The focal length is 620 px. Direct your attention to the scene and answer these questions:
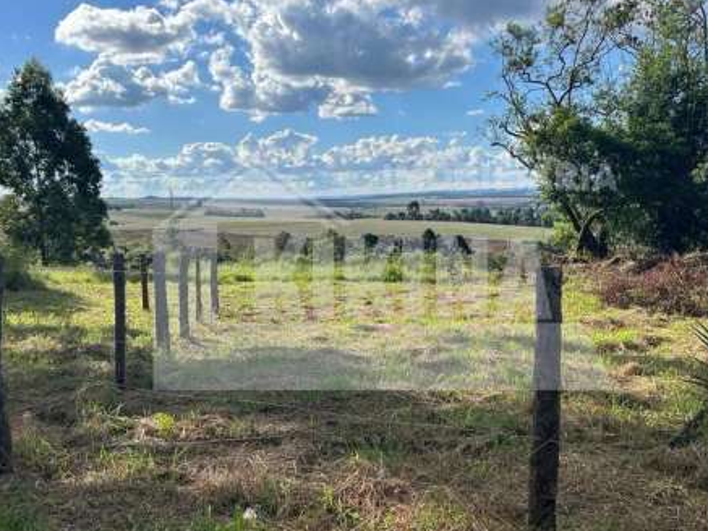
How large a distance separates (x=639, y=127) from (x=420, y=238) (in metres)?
5.83

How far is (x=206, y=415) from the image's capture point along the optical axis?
13.9 feet

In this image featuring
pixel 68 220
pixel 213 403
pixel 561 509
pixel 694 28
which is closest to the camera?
pixel 561 509

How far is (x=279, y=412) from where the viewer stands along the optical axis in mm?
4338

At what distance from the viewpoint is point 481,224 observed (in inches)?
621

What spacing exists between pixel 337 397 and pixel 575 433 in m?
1.71

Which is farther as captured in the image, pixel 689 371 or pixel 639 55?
pixel 639 55

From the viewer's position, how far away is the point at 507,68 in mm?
17717

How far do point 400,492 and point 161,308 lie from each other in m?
3.90

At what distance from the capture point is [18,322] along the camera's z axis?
7.83 meters

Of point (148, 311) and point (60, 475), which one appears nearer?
point (60, 475)

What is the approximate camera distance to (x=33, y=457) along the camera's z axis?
3420 mm

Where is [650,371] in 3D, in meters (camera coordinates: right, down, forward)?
(2.54, 0.91, 5.21)

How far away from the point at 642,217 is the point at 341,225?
7582 millimetres

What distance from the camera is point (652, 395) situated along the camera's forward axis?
177 inches

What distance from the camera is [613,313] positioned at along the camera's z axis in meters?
8.73

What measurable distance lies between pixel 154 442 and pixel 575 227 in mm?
15008

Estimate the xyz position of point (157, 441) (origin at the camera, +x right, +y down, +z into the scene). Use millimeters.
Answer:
(-1155, 1042, 3747)

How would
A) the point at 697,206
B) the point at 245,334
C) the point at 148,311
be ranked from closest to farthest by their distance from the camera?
the point at 245,334
the point at 148,311
the point at 697,206

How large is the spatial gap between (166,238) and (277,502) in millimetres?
5430

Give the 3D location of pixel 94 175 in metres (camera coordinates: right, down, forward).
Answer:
(-8.62, -2.99, 21.33)

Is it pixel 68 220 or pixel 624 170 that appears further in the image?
pixel 68 220

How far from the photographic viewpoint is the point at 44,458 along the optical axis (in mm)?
3426
